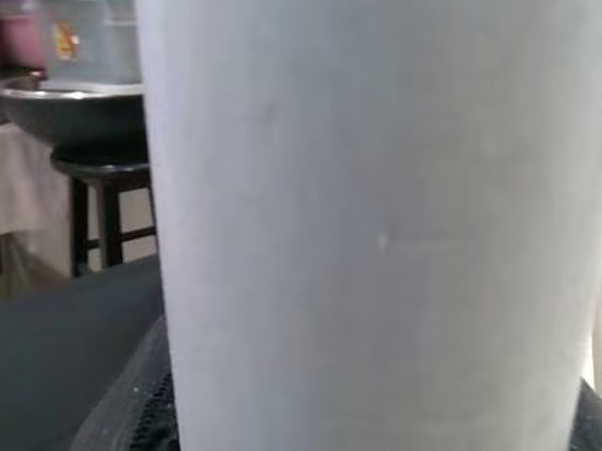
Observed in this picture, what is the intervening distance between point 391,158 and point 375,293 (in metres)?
0.012

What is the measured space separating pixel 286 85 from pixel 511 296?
0.028 meters

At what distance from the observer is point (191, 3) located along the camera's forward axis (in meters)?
0.047

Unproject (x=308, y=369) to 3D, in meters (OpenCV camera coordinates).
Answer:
(0.001, 0.014, 0.054)

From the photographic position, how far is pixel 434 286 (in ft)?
0.168

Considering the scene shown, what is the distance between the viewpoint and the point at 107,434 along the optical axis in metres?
0.061

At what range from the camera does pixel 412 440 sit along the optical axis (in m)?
0.056

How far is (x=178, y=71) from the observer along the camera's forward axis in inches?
2.00

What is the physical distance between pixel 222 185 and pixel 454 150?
20mm

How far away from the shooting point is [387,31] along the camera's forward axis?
0.141ft

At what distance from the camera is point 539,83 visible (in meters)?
0.046

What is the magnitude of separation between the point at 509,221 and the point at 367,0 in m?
0.023

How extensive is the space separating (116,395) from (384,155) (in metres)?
0.043

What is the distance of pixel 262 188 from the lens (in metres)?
0.049

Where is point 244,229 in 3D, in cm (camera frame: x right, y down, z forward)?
(-0.5, 0.0, 5.2)

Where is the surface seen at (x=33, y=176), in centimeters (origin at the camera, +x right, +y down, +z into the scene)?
(-52.6, -9.5, 110.1)

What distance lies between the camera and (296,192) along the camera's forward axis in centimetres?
4.9
